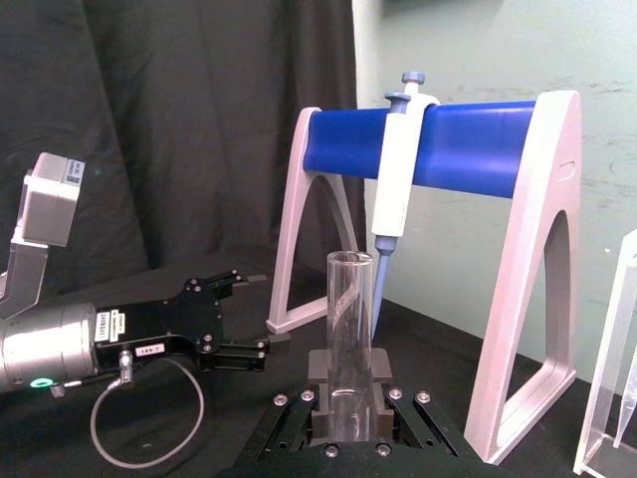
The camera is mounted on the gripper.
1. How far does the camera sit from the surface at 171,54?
Around 67.5 cm.
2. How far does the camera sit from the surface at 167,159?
Around 72.1 cm.
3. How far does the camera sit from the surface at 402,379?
Around 41.8 cm.
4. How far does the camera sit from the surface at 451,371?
Around 42.3 cm.
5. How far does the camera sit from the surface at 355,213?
Around 92.0 cm.
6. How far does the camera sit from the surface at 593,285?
Around 63.0 cm.
